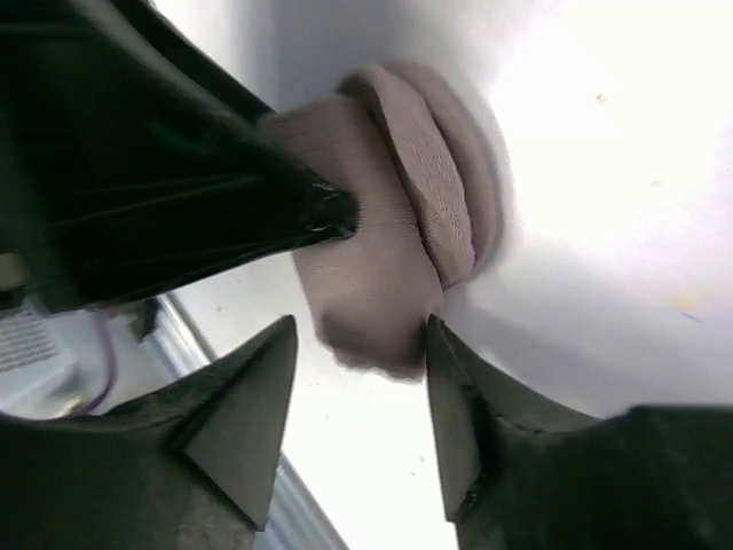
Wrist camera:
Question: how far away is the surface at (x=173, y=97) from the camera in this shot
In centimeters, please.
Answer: ~10.1 cm

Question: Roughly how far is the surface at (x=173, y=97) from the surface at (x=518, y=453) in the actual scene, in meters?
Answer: ~0.100 m

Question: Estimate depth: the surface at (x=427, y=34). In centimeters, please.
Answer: ~13.3 cm

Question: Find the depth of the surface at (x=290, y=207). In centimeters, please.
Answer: ~12.8 cm

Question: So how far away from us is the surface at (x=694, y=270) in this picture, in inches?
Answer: ~4.3 in

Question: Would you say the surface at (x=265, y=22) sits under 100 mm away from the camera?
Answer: no

